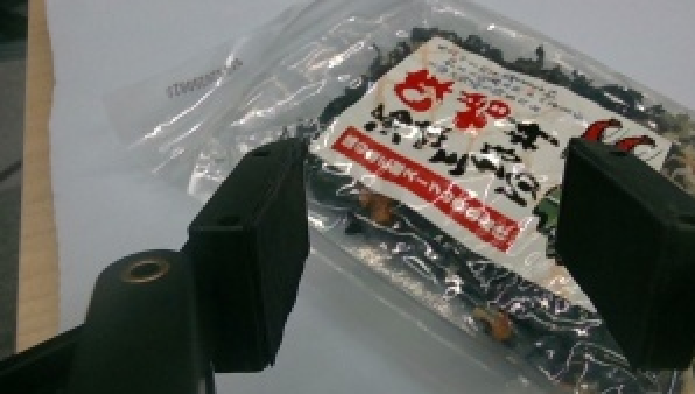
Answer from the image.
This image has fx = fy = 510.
Prompt: Let me know the depth of point (350,164). Round it.
Response: About 20 cm.

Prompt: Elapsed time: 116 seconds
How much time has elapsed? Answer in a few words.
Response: 116 seconds

Prompt: Under 12 cm from the camera, point (264,280)? Answer yes or no.
Response: yes

Prompt: Quick one: how much further out is point (12,180) than the packet located at (490,210)? Round it.
Response: Looks like 83 cm.

Prompt: Guess how far point (299,255) is from the lens. Round it.
Response: Point (299,255) sits about 10 cm away.

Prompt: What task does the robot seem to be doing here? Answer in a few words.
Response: Picking up a food packet

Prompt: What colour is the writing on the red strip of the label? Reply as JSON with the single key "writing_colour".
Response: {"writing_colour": "white"}

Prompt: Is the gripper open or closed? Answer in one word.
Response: Open

